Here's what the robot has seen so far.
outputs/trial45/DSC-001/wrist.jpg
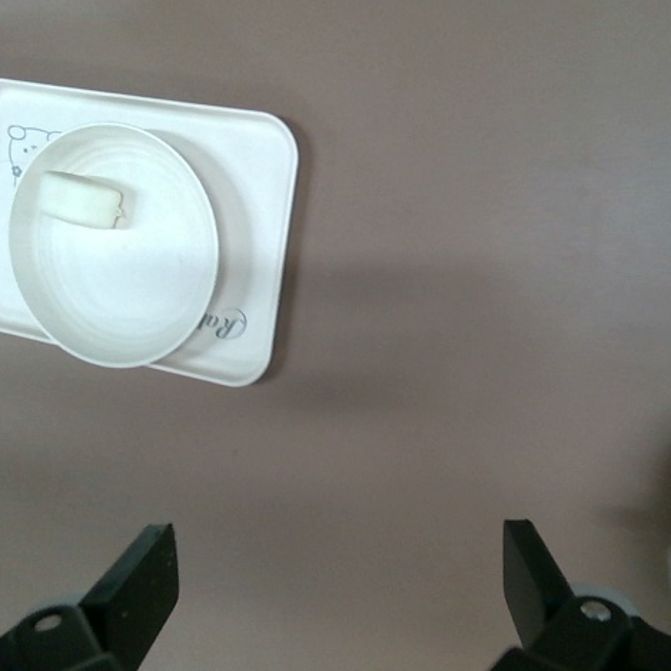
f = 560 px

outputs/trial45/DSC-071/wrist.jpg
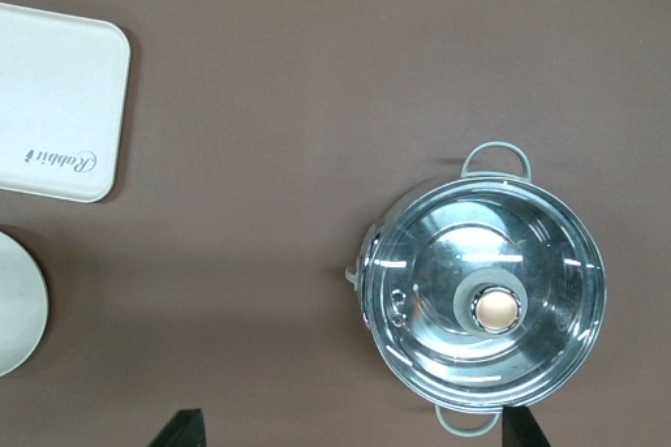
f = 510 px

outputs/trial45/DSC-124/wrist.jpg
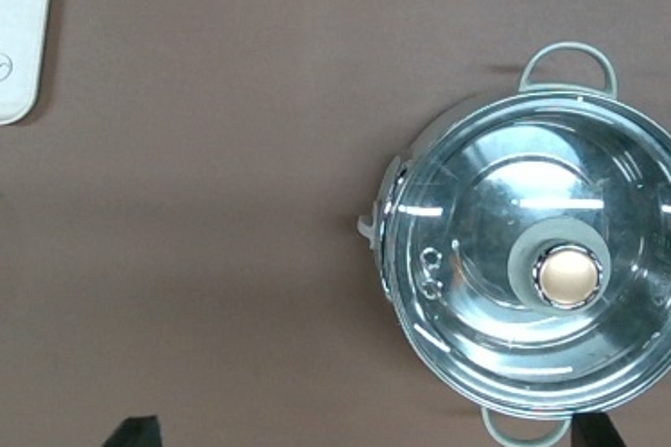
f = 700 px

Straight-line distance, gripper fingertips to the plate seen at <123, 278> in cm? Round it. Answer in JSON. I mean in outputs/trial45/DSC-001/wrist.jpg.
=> {"value_cm": 39}
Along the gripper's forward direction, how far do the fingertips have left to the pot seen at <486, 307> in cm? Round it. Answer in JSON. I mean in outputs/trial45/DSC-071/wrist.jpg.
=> {"value_cm": 29}
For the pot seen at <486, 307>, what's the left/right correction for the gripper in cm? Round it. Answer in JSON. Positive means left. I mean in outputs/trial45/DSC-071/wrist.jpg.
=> {"left_cm": -10}
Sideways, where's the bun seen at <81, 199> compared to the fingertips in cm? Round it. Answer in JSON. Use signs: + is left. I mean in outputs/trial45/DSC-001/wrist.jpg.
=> {"left_cm": 23}
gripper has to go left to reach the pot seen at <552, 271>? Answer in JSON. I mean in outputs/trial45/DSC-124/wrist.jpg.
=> {"value": false}
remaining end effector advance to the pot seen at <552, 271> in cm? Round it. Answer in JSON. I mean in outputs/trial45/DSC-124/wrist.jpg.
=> {"value_cm": 28}
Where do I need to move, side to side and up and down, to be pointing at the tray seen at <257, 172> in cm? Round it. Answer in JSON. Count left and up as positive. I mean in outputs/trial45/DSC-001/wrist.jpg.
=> {"left_cm": 8, "up_cm": 15}
